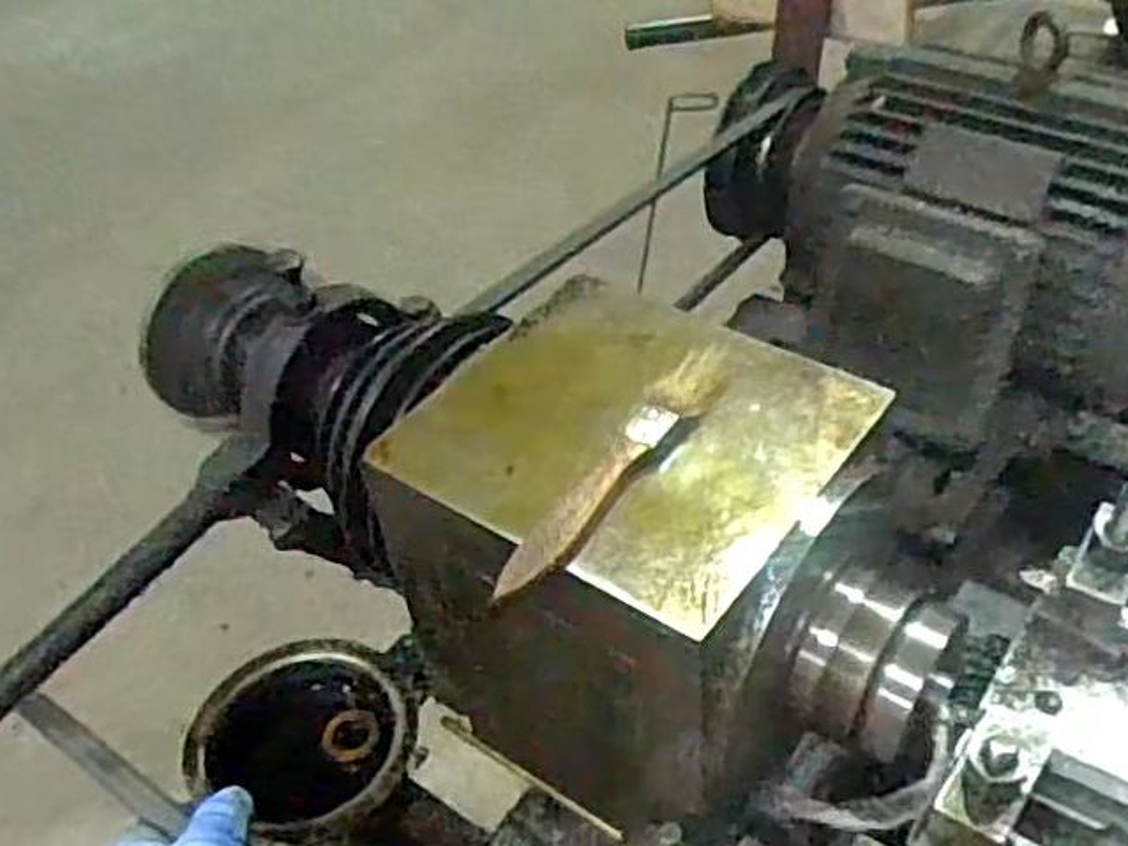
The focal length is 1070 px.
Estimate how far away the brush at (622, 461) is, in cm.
43.0
